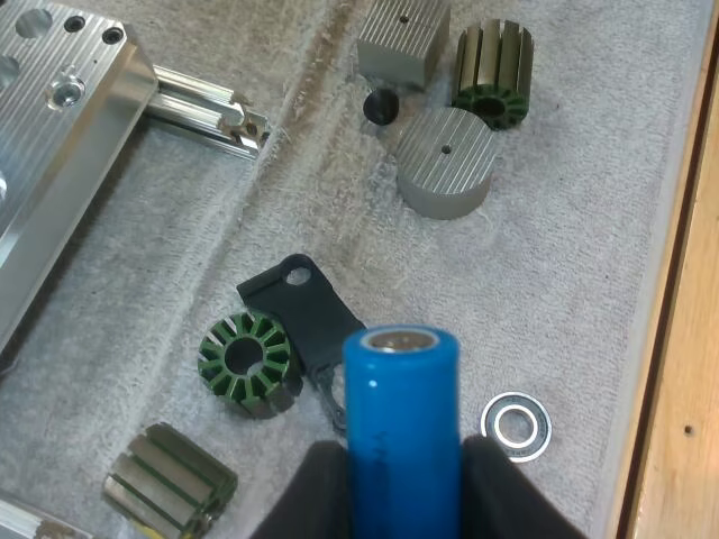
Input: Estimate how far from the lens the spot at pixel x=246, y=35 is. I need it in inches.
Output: Somewhere near 15.9 in.
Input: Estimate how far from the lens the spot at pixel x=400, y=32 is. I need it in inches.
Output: Somewhere near 14.3 in.
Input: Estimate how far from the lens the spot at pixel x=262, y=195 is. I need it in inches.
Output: Somewhere near 14.4 in.
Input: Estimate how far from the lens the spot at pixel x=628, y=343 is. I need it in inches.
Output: Somewhere near 12.9 in.
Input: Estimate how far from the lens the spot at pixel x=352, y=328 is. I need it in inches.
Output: Somewhere near 12.6 in.
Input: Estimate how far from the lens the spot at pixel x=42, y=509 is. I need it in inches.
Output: Somewhere near 12.3 in.
